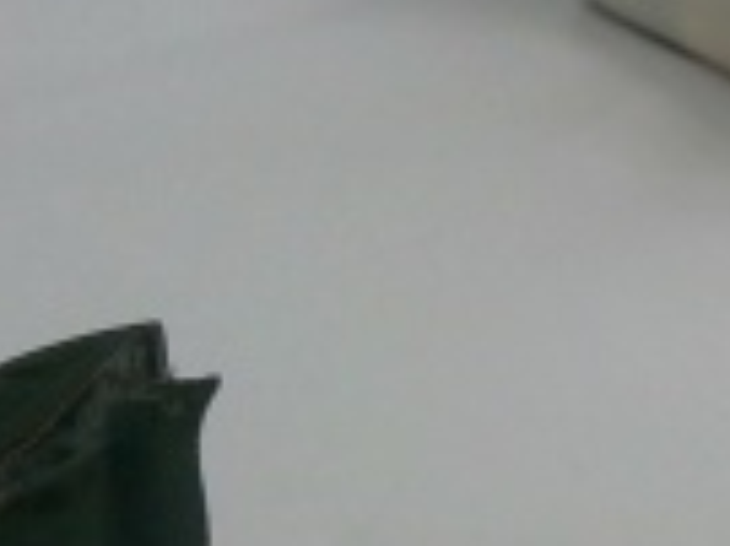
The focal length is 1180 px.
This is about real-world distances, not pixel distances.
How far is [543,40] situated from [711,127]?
0.247ft

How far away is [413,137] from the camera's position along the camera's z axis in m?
0.375

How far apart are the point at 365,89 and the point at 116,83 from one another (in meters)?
0.075

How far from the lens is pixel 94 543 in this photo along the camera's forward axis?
7.7 centimetres

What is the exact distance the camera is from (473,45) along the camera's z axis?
43.2 cm

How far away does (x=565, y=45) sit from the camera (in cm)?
43.8

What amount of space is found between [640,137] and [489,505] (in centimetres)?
18.0

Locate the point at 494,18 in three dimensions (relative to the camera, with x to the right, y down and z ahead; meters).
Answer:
(0.050, -0.096, 0.451)

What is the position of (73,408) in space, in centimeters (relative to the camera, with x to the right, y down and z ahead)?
(-1.7, 0.8, 7.8)

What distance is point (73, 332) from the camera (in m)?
0.289

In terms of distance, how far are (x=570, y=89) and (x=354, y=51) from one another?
75mm

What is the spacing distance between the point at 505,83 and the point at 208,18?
0.336 feet

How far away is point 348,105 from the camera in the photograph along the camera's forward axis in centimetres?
38.7

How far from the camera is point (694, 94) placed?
1.383 feet

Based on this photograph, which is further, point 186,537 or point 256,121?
point 256,121

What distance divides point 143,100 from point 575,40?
0.536 ft

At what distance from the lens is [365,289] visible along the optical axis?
0.310 metres

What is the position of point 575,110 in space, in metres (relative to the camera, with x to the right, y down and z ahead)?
(0.073, -0.056, 0.401)

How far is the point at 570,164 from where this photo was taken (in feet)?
1.222
